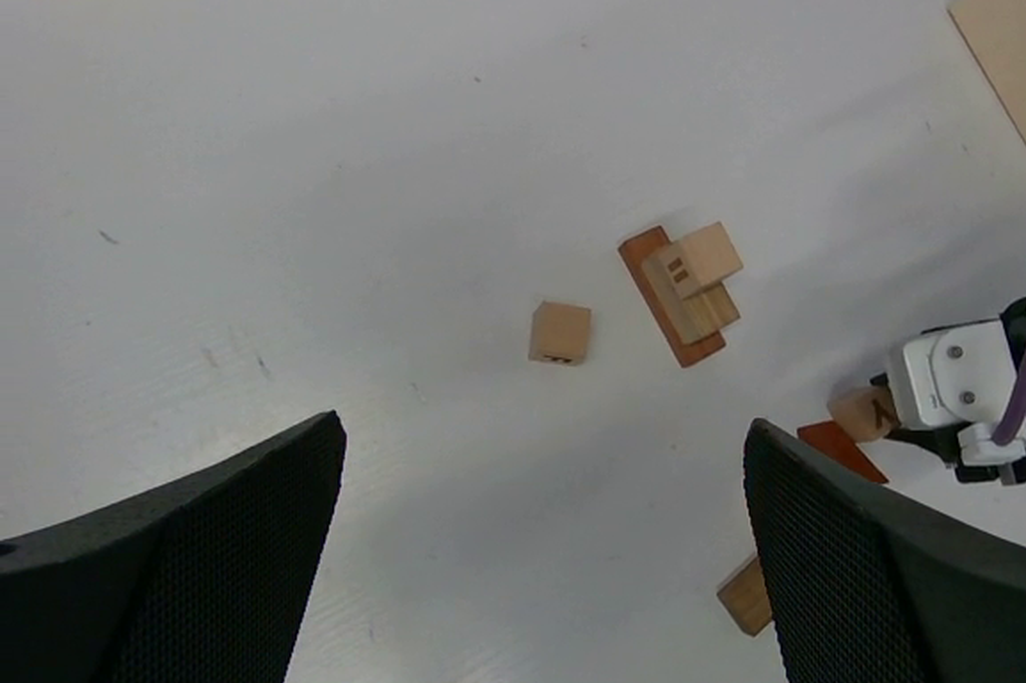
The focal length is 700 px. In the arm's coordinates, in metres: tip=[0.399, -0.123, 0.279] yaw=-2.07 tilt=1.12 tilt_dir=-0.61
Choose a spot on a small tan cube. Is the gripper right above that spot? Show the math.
Small tan cube: pixel (559, 335)
Going straight down, the gripper lands at: (457, 474)
Error right in the picture ≈ 0.054 m
Error up in the picture ≈ 0.079 m
Picture right, in the arm's axes = (cos(yaw), sin(yaw)) = (cos(-2.07), sin(-2.07)) = (-0.479, -0.878)
Picture up, in the arm's axes = (-sin(yaw), cos(yaw)) = (0.878, -0.479)
Move = error right · picture right + error up · picture up = 0.054 · (-0.479, -0.878) + 0.079 · (0.878, -0.479) = (0.043, -0.085) m
Goal = tip + move = (0.399, -0.123) + (0.043, -0.085) = (0.442, -0.208) m
Length of the move = √(0.043² + (-0.085)²) = 0.095 m
Lined up (within 0.02 m)? 0.095 ≥ 0.02, so no
